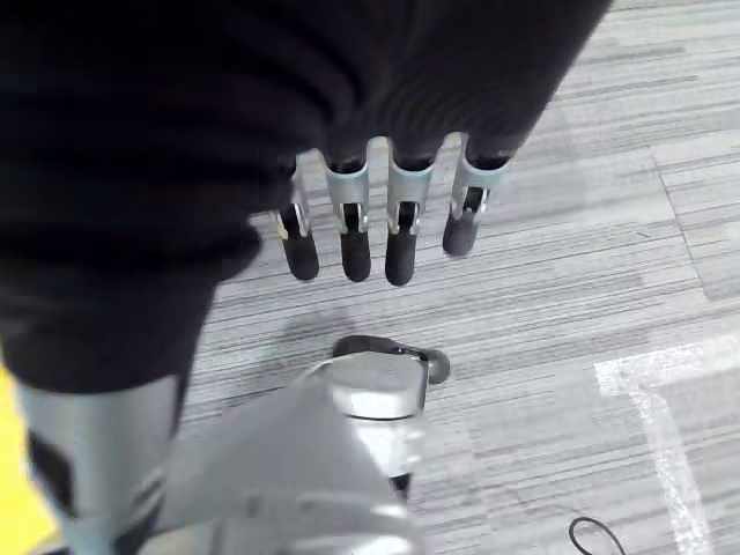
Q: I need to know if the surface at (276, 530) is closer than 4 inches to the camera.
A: No.
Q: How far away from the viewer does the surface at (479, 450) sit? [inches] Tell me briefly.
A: 22.8 inches, roughly.
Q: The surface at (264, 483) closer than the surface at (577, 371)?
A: Yes.
